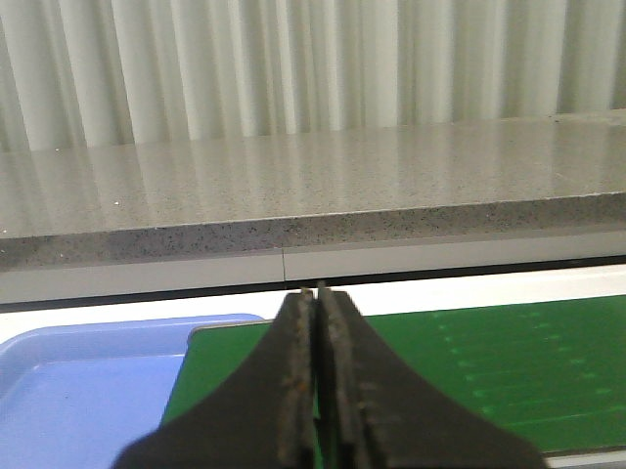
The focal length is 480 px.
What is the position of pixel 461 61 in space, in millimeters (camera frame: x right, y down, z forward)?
(321, -331, 1050)

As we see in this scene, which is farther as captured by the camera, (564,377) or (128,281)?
(128,281)

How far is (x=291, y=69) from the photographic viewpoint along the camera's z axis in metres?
1.062

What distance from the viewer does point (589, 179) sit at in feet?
2.011

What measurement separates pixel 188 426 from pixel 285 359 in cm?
2.4

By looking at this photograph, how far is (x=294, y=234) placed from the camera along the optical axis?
1.873ft

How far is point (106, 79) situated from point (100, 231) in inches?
24.83

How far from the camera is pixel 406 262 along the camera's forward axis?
59.9 cm

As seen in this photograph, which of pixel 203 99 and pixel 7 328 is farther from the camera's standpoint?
pixel 203 99

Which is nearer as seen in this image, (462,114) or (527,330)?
(527,330)

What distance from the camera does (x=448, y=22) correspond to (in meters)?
1.006

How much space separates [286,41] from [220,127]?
242 mm

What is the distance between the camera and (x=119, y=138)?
3.678ft

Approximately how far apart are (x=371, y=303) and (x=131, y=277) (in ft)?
0.964

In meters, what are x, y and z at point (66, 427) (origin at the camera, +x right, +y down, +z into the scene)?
(-0.201, 0.174, 0.392)

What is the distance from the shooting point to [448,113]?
1.073 meters

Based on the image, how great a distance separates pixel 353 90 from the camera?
3.551 ft
